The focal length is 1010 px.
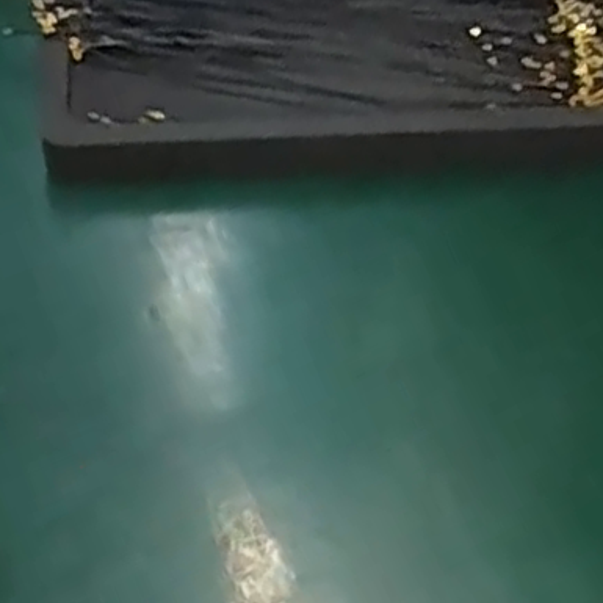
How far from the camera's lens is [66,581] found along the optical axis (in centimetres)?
29.8

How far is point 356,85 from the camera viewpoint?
389 millimetres

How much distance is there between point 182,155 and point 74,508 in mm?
131

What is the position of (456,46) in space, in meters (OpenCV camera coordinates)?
(0.059, -0.097, 0.396)

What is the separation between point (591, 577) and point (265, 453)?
0.107m

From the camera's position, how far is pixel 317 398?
1.091ft

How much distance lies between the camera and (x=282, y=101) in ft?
1.256

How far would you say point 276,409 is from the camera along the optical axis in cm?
33.1

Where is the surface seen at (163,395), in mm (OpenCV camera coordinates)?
(-46, 32, 334)

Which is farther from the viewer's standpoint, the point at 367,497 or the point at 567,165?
the point at 567,165

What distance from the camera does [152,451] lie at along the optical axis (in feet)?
1.059

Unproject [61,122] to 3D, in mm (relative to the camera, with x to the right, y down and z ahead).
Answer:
(-87, -65, 366)

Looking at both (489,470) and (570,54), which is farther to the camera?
(570,54)

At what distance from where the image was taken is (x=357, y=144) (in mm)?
367

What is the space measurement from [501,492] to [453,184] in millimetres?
119

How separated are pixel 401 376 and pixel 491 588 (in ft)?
0.240

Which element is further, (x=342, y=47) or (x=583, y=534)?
(x=342, y=47)

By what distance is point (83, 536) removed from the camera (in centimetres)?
30.6

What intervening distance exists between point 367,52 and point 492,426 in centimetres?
15.7

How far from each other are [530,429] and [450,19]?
0.558 ft

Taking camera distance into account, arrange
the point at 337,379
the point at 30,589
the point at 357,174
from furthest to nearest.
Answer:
the point at 357,174 → the point at 337,379 → the point at 30,589

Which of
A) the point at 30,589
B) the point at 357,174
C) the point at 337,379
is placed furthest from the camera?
the point at 357,174

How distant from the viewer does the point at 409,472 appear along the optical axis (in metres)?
0.323
